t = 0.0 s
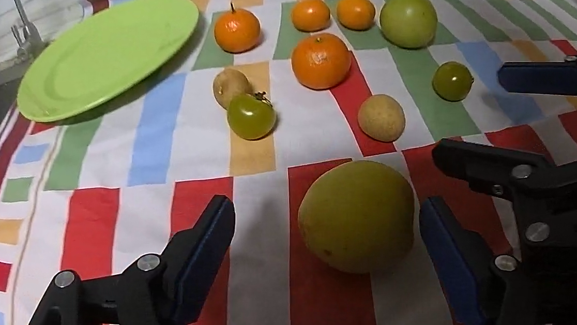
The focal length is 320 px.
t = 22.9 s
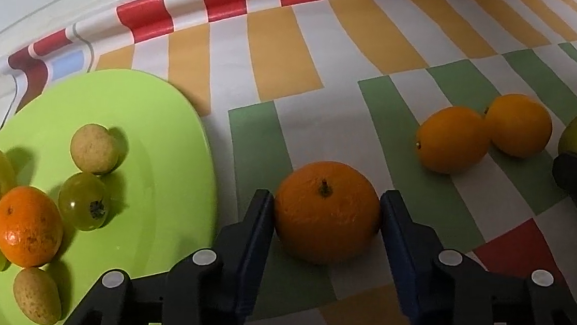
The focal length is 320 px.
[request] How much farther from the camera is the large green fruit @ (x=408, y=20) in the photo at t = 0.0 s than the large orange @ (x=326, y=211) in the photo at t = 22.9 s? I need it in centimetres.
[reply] 14.2
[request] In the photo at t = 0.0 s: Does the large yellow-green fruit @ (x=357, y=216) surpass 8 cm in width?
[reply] no
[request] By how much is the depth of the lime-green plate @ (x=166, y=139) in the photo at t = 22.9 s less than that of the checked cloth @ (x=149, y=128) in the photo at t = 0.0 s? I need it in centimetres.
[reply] 5.5
